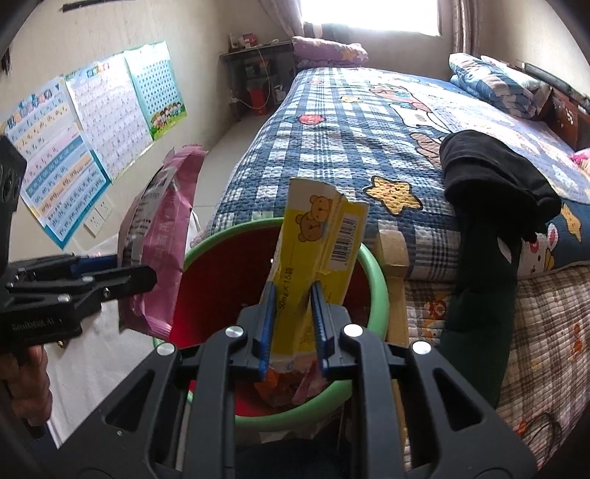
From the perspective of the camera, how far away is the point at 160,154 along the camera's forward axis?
3.629 ft

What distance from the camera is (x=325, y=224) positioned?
0.113m

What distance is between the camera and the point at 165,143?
1.132 meters

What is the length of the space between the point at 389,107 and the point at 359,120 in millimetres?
235

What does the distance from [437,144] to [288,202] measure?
0.589 meters

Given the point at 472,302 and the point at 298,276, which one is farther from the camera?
the point at 472,302

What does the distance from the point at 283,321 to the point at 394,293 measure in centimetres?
12.1

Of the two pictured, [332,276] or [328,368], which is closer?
[328,368]

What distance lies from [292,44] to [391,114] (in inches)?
62.12

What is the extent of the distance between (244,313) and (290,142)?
457 millimetres

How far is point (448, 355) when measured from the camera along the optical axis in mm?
214

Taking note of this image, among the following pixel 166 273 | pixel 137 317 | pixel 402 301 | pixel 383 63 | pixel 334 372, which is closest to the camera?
pixel 334 372

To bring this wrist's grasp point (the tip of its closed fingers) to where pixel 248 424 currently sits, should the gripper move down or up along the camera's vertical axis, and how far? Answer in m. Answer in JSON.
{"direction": "down", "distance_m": 0.108}

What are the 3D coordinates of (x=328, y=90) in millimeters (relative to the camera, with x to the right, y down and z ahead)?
(157, -625, 858)

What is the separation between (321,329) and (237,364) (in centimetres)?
3.4

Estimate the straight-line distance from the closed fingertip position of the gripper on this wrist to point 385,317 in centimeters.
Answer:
8.1

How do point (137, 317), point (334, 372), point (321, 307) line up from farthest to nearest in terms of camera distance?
point (137, 317) > point (321, 307) > point (334, 372)

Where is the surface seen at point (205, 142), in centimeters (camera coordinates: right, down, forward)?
(-68.3, -68.6, 157.6)

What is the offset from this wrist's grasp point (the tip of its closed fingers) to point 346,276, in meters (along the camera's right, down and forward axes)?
(0.030, -0.010, 0.000)

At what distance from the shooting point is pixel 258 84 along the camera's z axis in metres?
1.897

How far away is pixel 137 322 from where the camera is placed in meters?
0.118

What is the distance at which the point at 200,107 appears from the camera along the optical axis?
143.8 cm

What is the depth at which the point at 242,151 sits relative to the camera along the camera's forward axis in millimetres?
1563

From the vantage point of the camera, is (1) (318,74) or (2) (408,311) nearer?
(2) (408,311)

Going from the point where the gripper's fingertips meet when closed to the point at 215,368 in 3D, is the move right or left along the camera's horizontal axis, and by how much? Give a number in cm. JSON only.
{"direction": "left", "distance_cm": 2.5}

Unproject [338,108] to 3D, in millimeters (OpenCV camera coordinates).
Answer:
(146, -400, 653)

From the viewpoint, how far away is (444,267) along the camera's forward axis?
294 millimetres
